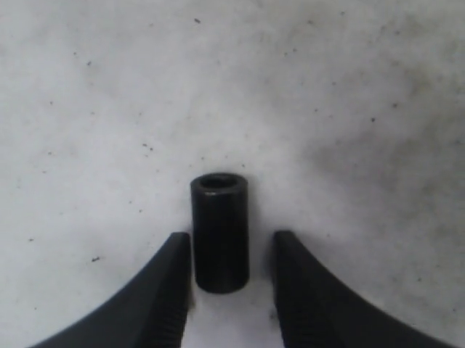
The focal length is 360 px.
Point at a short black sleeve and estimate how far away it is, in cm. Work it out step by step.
Position in the image: (219, 233)
Edges: (218, 172), (223, 293)
Size in the image = sqrt((223 - 218)^2 + (293 - 172)^2) = 121 px
True size: about 3.8 cm
Distance = focal length * true size / size in the image = 360 * 3.8 / 121 = 11.3 cm
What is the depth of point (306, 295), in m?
0.080
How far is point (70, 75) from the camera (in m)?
0.116
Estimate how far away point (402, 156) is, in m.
0.106
